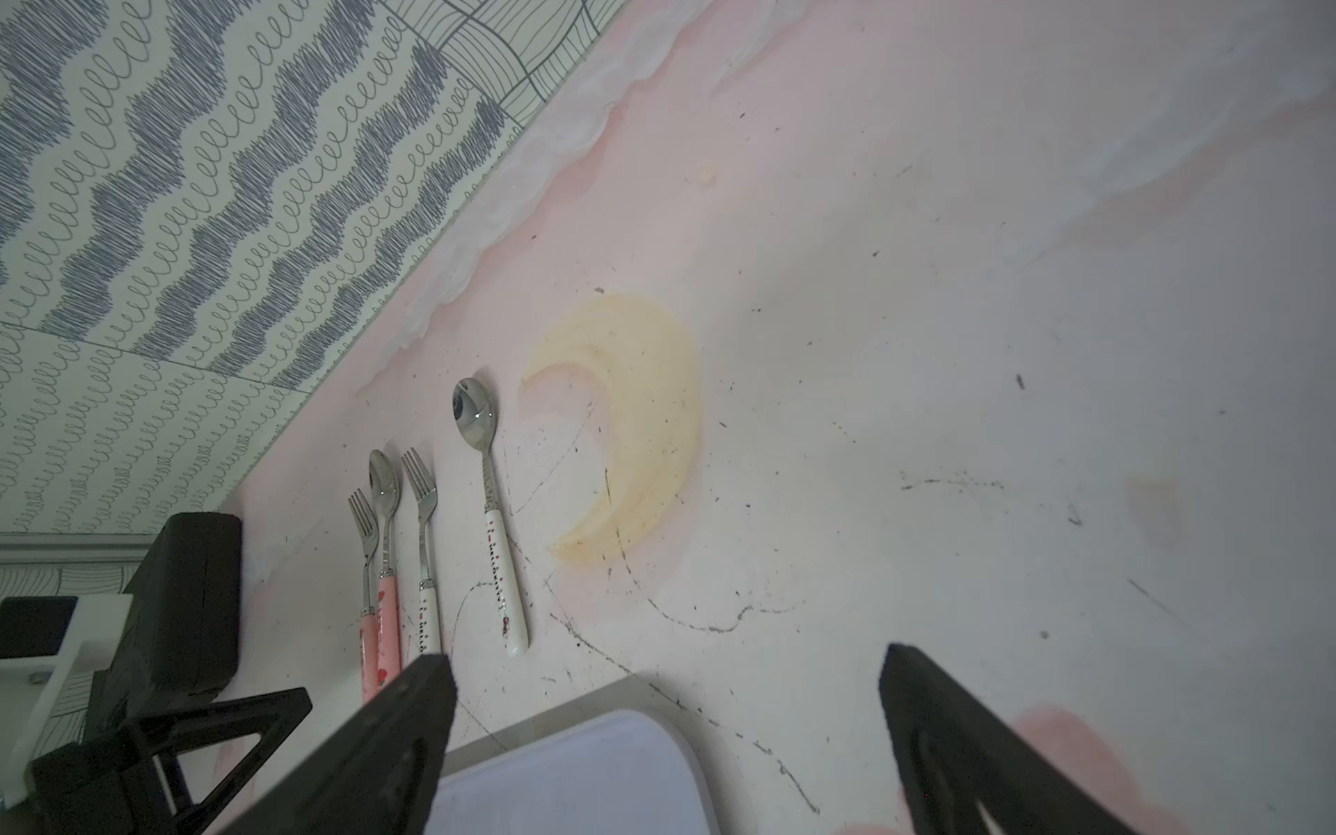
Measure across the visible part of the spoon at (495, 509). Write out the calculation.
Real size ≈ 17.3 cm
Opposite edges: (466, 377), (526, 649)
Apparent size = √((526 - 466)² + (649 - 377)²) = 279 px
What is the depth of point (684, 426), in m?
0.240
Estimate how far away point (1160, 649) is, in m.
0.132
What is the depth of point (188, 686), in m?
0.457
